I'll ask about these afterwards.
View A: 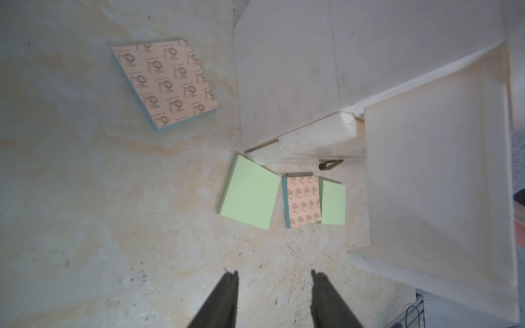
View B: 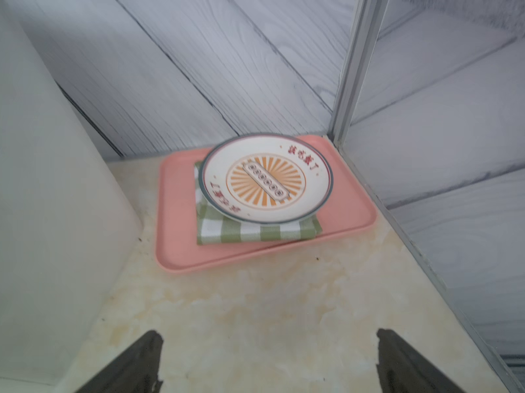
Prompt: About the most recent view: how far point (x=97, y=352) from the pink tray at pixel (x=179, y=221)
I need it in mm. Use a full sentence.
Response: Point (x=97, y=352) and the pink tray at pixel (x=179, y=221) are 147 millimeters apart.

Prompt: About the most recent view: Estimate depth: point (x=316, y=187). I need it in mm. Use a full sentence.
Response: Seen from the camera, point (x=316, y=187) lies at a depth of 308 millimeters.

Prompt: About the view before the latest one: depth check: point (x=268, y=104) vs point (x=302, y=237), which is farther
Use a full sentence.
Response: When point (x=268, y=104) and point (x=302, y=237) are compared by camera distance, the farther is point (x=302, y=237).

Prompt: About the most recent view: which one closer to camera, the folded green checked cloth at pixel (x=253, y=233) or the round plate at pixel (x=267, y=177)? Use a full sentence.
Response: Of the folded green checked cloth at pixel (x=253, y=233) and the round plate at pixel (x=267, y=177), nearest the camera position is the folded green checked cloth.

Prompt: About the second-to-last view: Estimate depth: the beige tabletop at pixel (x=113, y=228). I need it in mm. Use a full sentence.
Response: The estimated depth of the beige tabletop at pixel (x=113, y=228) from the camera is 171 millimeters.

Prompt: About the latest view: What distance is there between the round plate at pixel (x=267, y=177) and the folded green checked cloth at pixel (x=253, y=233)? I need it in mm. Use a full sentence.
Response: The real-world distance between the round plate at pixel (x=267, y=177) and the folded green checked cloth at pixel (x=253, y=233) is approximately 92 millimeters.

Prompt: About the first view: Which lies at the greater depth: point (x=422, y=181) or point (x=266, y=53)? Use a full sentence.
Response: Between point (x=422, y=181) and point (x=266, y=53), the one lying at greater depth is point (x=266, y=53).

